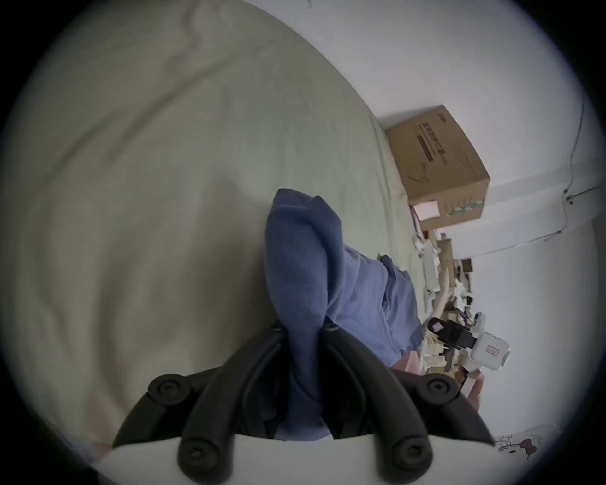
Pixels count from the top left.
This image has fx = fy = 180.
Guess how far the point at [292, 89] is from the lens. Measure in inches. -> 9.2
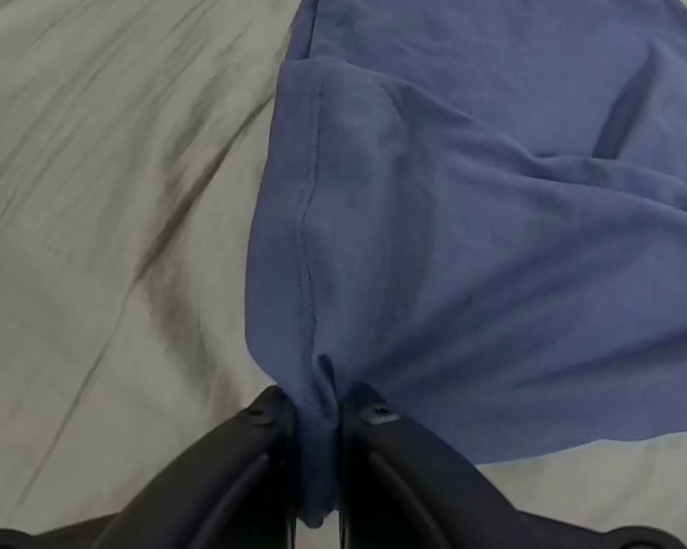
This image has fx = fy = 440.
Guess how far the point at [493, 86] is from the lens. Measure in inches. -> 7.8
